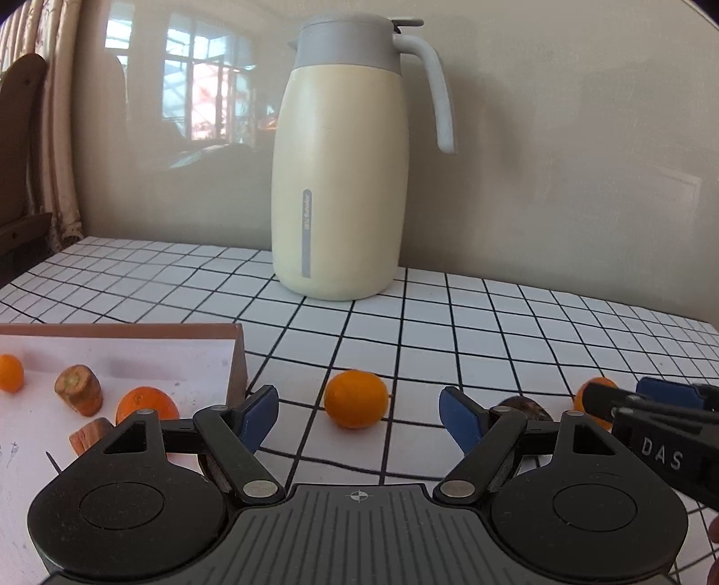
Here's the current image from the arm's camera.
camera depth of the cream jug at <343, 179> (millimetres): 264
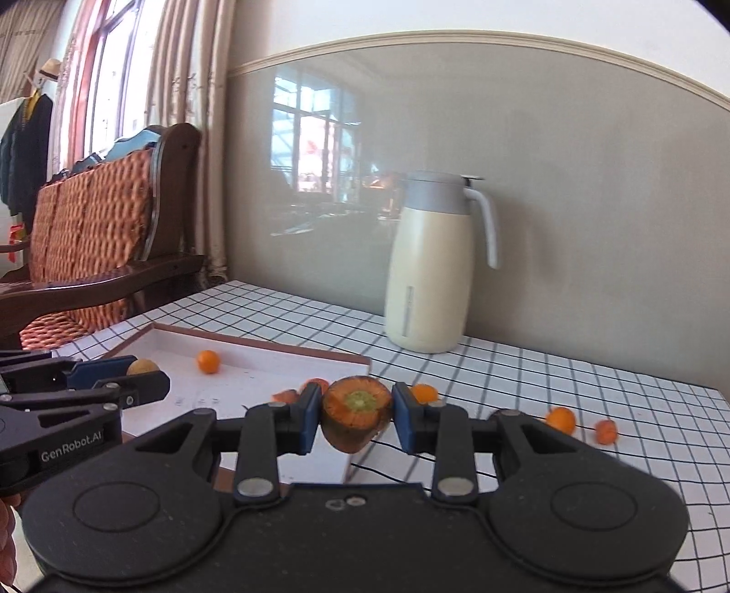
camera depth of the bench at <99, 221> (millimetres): 775
